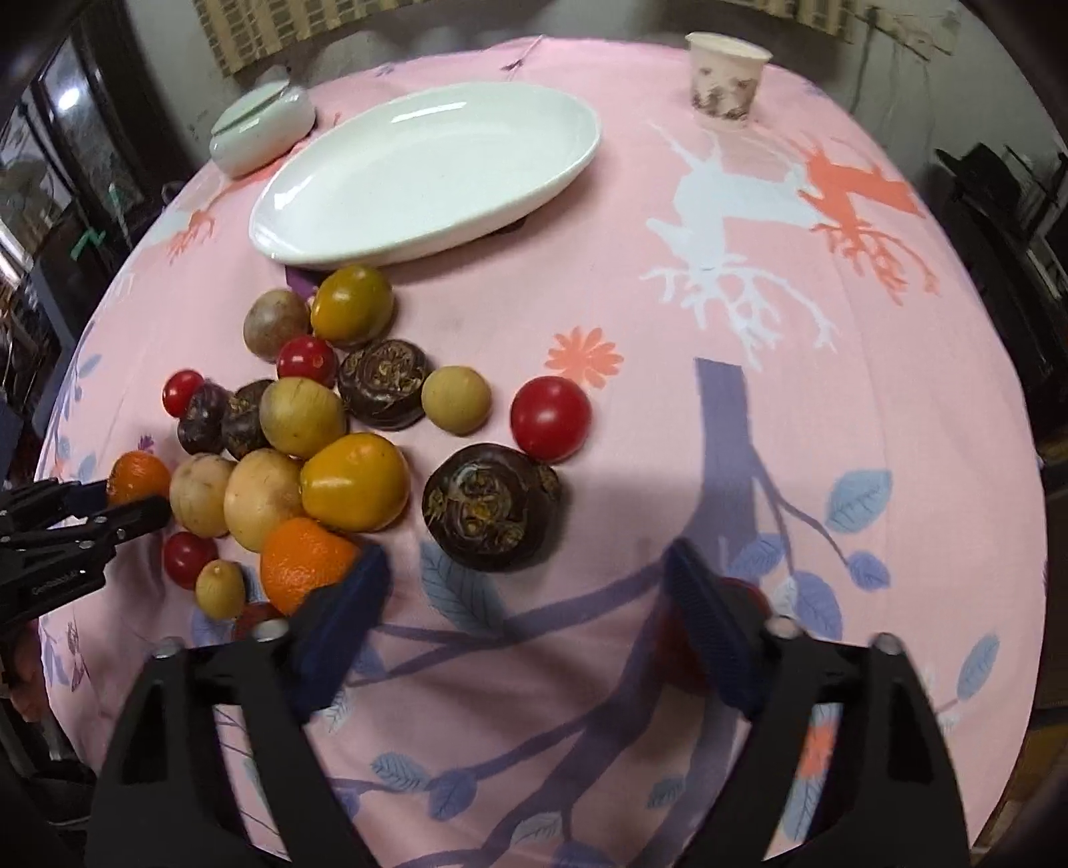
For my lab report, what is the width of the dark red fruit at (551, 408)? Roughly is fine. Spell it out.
three centimetres
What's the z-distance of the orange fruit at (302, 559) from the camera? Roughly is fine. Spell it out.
twelve centimetres
